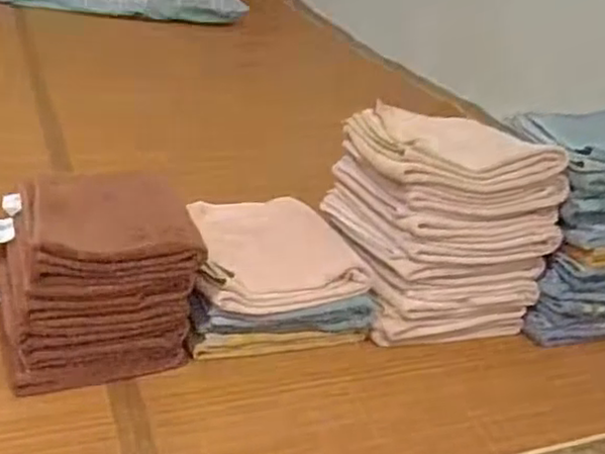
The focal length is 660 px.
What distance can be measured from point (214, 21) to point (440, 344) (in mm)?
1168

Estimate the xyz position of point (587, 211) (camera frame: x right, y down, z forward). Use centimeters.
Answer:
(26.6, -1.4, 66.3)

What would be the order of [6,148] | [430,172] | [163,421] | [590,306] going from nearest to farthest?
[163,421]
[430,172]
[590,306]
[6,148]

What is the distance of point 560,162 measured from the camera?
652mm

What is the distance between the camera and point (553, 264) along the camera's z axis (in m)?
0.689

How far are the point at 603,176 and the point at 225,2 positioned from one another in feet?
3.759

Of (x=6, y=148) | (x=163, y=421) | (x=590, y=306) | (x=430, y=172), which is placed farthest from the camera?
(x=6, y=148)

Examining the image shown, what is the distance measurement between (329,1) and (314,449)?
178.1cm

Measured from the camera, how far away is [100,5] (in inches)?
61.47

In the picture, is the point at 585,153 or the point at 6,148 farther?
the point at 6,148

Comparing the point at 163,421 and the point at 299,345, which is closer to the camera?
the point at 163,421

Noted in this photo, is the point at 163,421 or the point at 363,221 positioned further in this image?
the point at 363,221

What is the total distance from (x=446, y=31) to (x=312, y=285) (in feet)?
4.755

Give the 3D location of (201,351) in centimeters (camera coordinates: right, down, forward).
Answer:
(-9.2, 11.3, 59.4)

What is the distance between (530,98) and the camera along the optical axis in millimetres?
1659

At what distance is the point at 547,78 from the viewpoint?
5.372 feet

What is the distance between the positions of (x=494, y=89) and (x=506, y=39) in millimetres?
128

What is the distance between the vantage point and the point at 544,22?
163.7 cm

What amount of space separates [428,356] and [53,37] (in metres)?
1.180

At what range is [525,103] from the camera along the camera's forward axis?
167.6 cm

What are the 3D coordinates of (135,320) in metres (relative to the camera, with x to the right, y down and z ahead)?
(-0.136, 0.076, 0.527)

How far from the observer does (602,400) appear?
651 mm

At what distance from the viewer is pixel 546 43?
5.429 ft
